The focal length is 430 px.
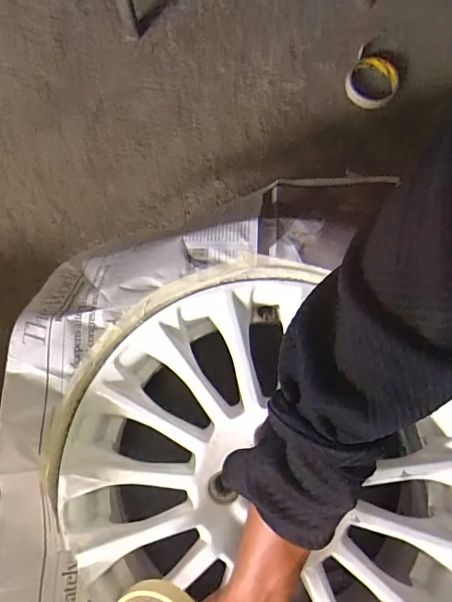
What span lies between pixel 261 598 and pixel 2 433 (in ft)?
0.89

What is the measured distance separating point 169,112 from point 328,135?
279 mm

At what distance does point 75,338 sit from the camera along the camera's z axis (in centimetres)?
44.5

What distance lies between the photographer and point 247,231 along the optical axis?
468 millimetres

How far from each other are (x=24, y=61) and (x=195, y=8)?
1.050ft

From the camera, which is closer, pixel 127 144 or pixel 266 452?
pixel 266 452

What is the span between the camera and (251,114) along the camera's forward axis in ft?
2.43

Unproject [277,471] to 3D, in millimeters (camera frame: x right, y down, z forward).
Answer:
(35, 116, 290)

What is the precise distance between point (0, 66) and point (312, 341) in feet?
2.60

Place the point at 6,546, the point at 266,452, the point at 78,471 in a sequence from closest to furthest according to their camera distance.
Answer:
1. the point at 266,452
2. the point at 6,546
3. the point at 78,471

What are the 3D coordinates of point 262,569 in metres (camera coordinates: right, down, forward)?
(0.027, 0.197, 0.315)

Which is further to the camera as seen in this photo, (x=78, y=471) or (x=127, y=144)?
(x=127, y=144)

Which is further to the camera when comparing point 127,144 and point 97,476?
point 127,144

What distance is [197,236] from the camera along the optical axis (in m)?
0.47

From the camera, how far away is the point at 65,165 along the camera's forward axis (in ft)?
2.39

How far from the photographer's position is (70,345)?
0.44m

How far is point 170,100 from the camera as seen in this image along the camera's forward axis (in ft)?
2.41

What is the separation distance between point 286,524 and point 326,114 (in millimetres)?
672

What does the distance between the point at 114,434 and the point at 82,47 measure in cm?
66.9

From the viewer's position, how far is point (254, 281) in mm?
478

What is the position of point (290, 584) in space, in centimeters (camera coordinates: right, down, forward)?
(4.8, 21.2, 32.0)

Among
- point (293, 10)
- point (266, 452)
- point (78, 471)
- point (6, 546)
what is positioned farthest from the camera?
point (293, 10)

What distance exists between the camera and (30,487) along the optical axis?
409mm
